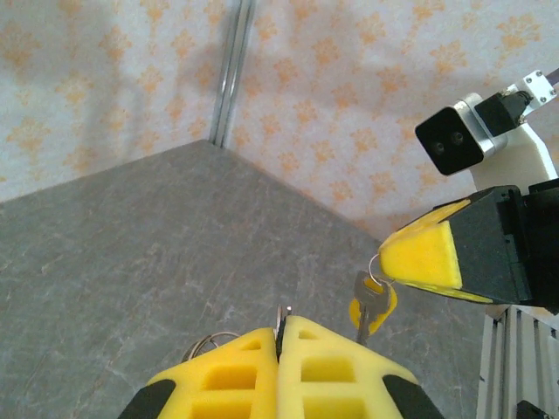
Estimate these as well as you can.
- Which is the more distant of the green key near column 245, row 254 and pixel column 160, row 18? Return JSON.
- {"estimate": null}
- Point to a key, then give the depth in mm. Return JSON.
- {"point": [370, 307], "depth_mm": 201}
